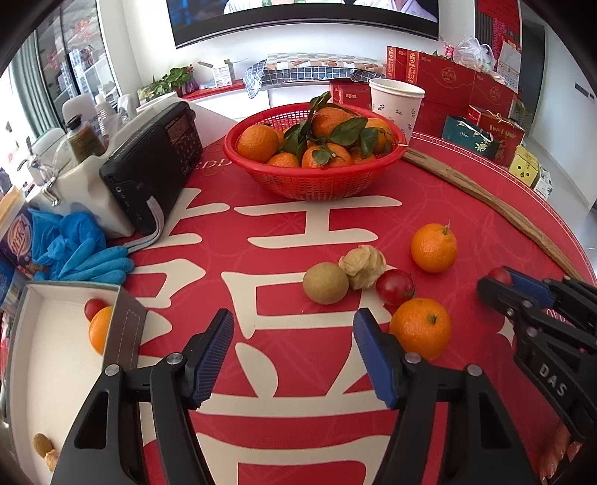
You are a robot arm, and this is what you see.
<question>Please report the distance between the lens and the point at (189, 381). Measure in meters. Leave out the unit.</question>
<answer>0.061</answer>
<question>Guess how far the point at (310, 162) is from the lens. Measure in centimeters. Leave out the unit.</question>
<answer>16.1</answer>
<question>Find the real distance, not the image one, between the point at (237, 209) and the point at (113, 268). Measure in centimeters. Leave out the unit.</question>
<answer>12.8</answer>
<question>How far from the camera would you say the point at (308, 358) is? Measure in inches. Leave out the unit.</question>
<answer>4.9</answer>
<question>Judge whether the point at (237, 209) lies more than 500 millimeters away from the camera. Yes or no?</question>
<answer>No.</answer>
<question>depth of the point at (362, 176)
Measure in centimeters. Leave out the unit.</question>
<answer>16.3</answer>
